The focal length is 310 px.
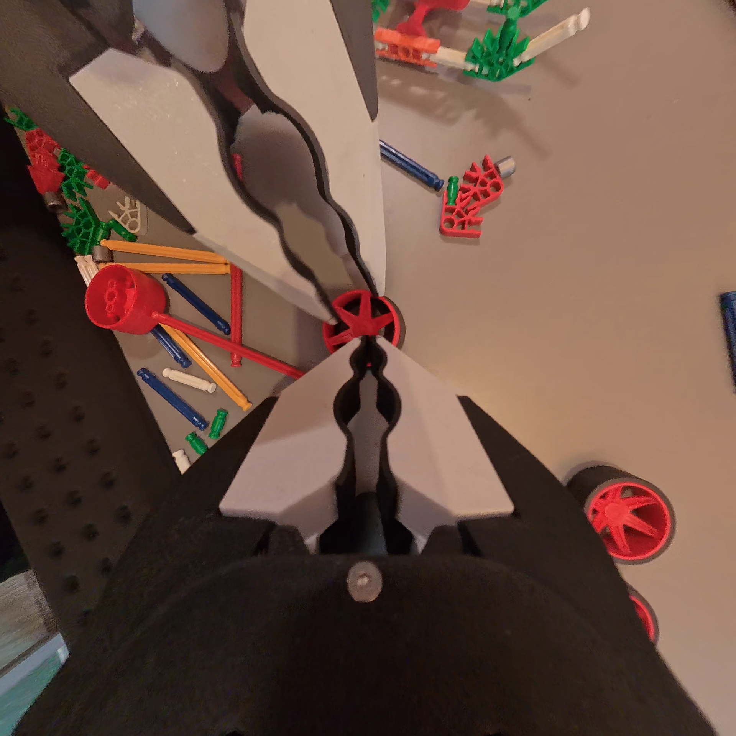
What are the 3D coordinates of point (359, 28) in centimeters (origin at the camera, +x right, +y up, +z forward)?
(-0.2, 9.3, 8.4)

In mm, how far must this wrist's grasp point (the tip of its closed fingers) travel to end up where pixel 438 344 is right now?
50

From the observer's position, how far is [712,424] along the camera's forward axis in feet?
0.54

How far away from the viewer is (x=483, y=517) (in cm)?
6.3

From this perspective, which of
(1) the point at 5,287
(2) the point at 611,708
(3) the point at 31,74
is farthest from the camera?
(1) the point at 5,287

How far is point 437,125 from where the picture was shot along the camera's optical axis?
183 mm

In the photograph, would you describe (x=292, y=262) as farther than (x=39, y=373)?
No

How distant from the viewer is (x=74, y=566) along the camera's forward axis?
177 millimetres

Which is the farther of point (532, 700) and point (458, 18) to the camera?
point (458, 18)

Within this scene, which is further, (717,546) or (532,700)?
(717,546)

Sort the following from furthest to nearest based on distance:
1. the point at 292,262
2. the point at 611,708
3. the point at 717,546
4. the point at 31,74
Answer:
1. the point at 717,546
2. the point at 292,262
3. the point at 31,74
4. the point at 611,708

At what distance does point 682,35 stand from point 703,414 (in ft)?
0.69

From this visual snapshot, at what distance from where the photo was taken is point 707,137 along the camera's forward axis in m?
0.17

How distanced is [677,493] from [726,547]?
36 millimetres

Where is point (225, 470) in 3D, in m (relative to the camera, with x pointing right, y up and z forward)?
(-0.033, -0.024, 0.072)

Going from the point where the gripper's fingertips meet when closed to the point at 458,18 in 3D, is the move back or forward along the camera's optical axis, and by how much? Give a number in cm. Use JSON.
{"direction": "forward", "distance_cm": 3.1}

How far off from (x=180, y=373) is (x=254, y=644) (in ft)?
0.59

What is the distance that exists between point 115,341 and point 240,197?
6.33 inches

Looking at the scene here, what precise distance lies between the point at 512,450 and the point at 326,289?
0.473 feet

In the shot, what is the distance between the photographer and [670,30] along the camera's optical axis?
0.562ft

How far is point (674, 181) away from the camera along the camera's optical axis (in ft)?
0.56

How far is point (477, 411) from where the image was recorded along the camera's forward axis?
90 millimetres

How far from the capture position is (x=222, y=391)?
0.634ft

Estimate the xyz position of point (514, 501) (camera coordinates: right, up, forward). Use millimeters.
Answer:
(31, -28, 66)

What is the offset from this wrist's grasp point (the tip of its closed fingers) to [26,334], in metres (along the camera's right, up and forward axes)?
(-0.204, 0.005, 0.031)

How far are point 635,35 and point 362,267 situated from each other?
216 millimetres

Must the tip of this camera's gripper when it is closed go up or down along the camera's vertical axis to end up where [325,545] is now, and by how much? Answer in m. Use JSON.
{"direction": "down", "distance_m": 0.114}
